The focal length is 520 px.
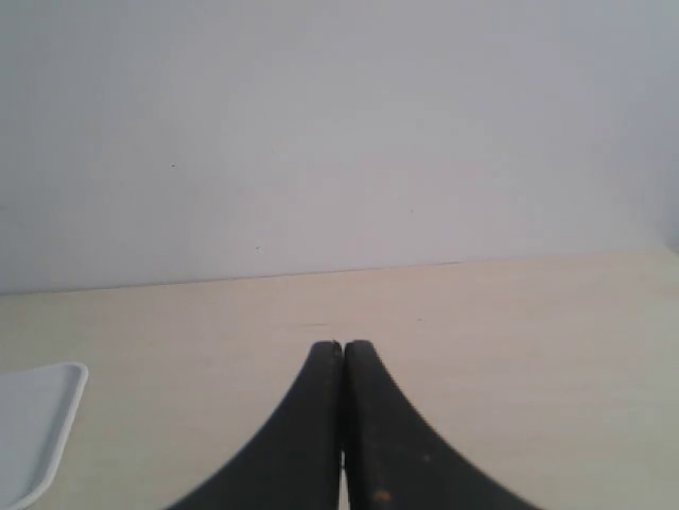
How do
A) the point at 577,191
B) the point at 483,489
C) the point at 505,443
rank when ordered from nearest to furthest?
1. the point at 483,489
2. the point at 505,443
3. the point at 577,191

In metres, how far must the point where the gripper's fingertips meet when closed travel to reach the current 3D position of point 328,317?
0.492

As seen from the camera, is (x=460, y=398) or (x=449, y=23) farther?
(x=449, y=23)

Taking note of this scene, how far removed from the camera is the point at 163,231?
72.1 cm

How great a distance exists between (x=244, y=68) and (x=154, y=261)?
30.2cm

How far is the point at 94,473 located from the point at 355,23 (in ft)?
1.674

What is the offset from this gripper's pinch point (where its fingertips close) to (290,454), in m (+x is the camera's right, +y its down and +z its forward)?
(-0.008, -0.003, -0.047)

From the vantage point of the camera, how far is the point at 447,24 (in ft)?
1.973

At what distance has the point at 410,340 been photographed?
554mm

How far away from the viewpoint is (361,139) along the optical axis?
2.175 ft

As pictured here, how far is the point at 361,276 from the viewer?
2.320 feet

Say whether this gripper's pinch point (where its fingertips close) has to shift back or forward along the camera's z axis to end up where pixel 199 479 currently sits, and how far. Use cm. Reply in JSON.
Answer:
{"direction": "forward", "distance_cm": 26.6}

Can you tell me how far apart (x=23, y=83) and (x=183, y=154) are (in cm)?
19.9

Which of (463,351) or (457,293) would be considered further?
(457,293)

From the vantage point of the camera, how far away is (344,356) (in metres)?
0.107

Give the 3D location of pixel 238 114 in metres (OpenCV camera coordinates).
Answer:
(-0.124, -0.150, 0.649)

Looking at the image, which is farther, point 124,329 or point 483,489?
point 124,329

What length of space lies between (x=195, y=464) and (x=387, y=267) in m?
0.403

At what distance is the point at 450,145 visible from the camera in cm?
66.5

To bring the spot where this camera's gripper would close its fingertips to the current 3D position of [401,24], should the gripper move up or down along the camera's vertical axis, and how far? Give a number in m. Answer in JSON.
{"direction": "up", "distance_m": 0.275}

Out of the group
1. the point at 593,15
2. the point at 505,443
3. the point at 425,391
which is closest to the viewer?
the point at 505,443

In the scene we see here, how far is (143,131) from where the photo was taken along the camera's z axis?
2.163ft

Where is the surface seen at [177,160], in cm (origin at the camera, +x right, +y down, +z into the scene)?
(-20.7, -9.6, 67.7)

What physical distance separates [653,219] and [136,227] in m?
0.701

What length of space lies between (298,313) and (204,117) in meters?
0.270

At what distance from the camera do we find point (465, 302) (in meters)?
0.626

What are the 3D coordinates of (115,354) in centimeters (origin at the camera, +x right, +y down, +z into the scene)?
(-23.3, 12.4, 55.1)
